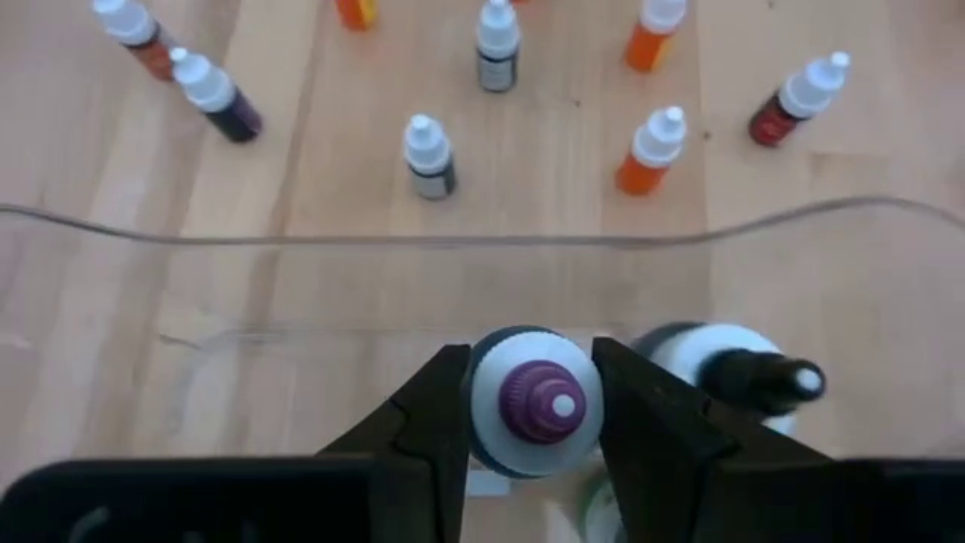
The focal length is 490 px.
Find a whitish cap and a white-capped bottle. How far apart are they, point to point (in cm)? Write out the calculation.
Whitish cap: at (424, 136), depth ≈ 17.9 cm
White-capped bottle: at (498, 30), depth ≈ 19.7 cm
Offset in the image plane ≈ 5.6 cm
Depth offset = 19.7 - 17.9 = 1.8 cm
Distance = √(offset in the image plane² + depth offset²) = √(5.6² + 1.8²) = 5.9 cm
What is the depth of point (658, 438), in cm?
7.0
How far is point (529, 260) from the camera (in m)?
0.207
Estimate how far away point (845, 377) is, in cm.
19.0
